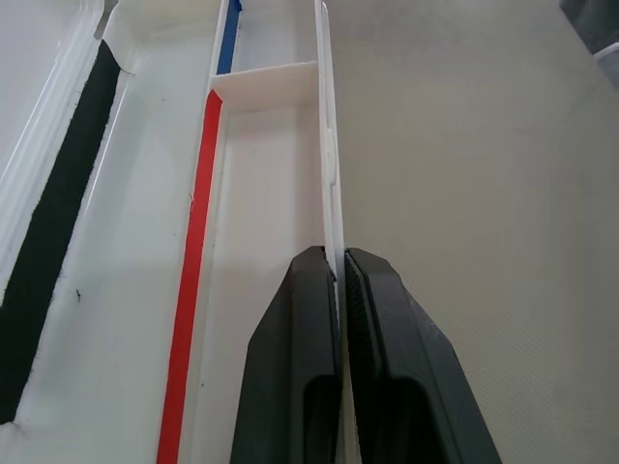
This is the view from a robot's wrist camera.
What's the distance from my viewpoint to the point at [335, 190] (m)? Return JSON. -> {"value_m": 0.10}
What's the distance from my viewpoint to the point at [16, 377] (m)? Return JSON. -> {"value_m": 0.10}
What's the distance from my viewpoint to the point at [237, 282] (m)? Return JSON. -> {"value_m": 0.11}
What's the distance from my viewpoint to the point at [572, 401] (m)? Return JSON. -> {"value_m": 0.09}
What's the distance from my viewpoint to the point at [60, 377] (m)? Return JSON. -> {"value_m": 0.11}
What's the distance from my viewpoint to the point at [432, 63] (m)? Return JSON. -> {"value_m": 0.15}
